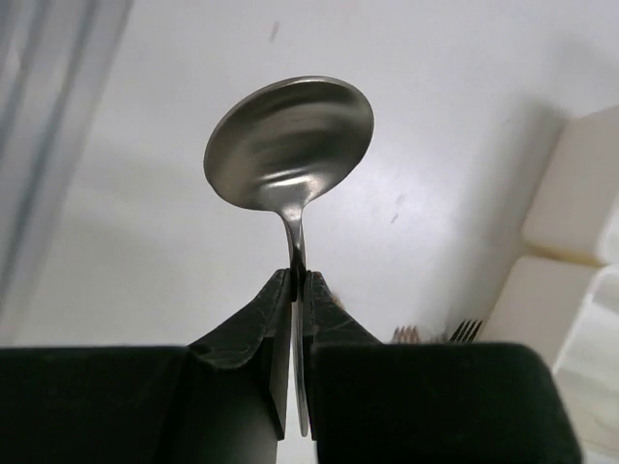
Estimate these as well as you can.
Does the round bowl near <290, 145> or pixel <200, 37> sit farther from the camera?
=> Pixel <200, 37>.
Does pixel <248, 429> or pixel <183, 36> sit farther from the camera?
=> Pixel <183, 36>.
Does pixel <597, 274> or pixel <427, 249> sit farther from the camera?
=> Pixel <427, 249>.
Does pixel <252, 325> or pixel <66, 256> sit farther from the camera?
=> Pixel <66, 256>.
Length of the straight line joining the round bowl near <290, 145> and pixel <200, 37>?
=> Roughly 18.7 cm.
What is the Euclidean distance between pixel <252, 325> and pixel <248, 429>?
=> Roughly 3.0 cm.
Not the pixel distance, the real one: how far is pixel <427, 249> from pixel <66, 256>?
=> Roughly 28.8 cm.
